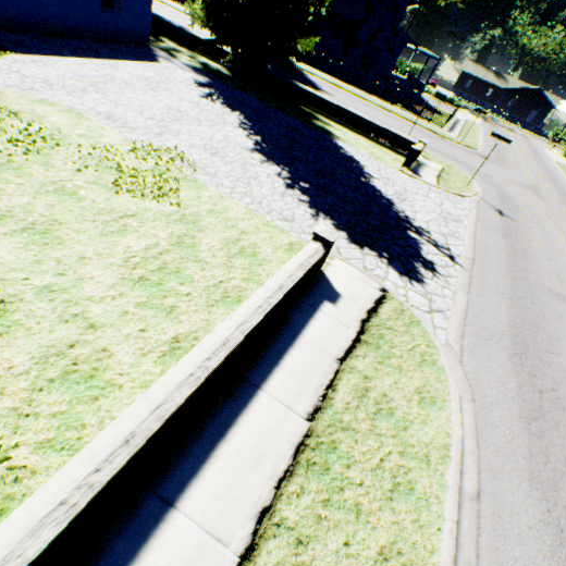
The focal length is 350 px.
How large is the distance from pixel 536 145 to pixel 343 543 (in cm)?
6400

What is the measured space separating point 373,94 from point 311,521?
116ft

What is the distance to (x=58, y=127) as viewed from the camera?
28.2ft

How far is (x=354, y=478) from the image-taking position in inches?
166

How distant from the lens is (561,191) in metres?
27.7

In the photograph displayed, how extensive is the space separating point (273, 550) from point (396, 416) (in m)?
2.65

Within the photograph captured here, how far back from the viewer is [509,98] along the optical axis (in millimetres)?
78220

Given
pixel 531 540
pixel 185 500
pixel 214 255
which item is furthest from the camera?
pixel 214 255

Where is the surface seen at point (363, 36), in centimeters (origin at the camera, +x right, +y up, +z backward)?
(771, 2387, -3531)

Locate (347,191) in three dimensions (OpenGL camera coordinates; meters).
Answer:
(2.19, 3.12, -12.12)

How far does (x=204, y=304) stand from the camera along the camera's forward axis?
577 centimetres

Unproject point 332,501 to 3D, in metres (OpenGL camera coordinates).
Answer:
(0.57, -2.52, -3.91)

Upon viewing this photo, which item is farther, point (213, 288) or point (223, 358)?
point (213, 288)

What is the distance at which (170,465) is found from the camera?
3.63 meters

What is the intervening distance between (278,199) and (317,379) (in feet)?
19.5

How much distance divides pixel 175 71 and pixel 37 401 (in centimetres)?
1708

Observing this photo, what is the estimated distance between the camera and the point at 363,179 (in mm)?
13679

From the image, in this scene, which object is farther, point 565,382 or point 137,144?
point 137,144

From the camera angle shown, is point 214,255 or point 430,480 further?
point 214,255

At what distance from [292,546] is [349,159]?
14.4m

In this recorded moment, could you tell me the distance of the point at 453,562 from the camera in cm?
384

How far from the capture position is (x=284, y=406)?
4.67 metres

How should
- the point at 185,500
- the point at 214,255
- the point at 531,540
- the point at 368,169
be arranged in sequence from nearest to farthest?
1. the point at 185,500
2. the point at 531,540
3. the point at 214,255
4. the point at 368,169
